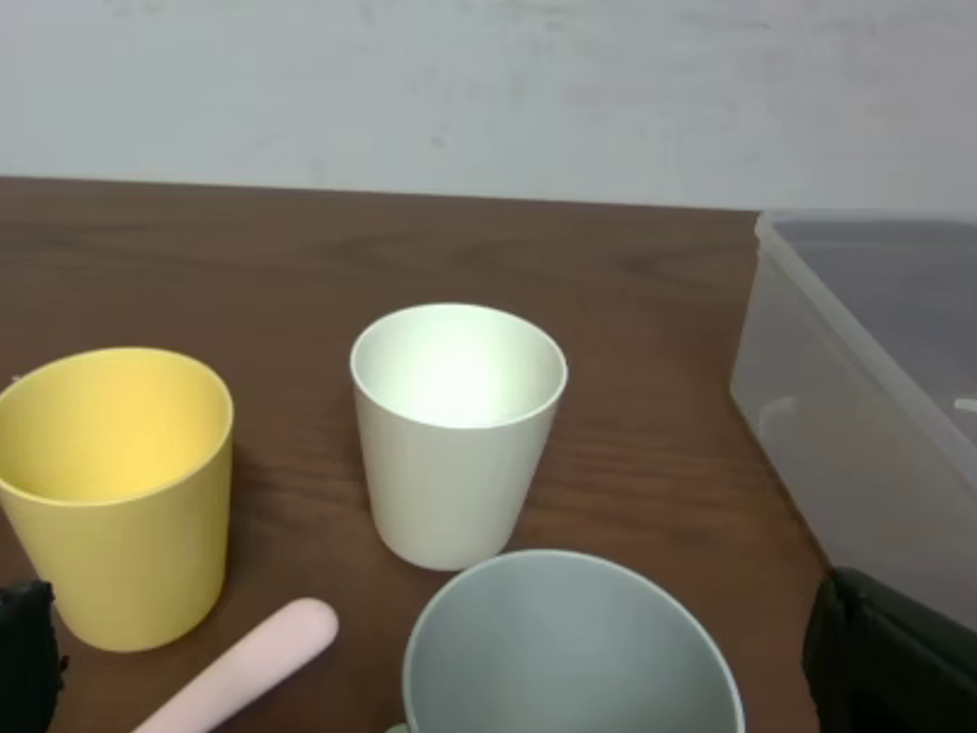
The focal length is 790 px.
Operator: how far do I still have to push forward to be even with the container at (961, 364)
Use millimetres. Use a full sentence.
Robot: Looking down the gripper's axis, the fingertips are behind the container at (961, 364) by 293 millimetres.
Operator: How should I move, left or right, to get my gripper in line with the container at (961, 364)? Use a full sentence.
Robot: Relative to my fingers, the container at (961, 364) is on my right.
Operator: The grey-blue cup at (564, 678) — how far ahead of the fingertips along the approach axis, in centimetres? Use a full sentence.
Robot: Counting only the direction the gripper points, the grey-blue cup at (564, 678) is ahead of the jaw tips by 8.5 centimetres.
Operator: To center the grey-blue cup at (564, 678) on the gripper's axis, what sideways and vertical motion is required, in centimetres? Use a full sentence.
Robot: The in-plane displacement from the gripper axis to the grey-blue cup at (564, 678) amounts to 4.2 centimetres right and 11.1 centimetres down.
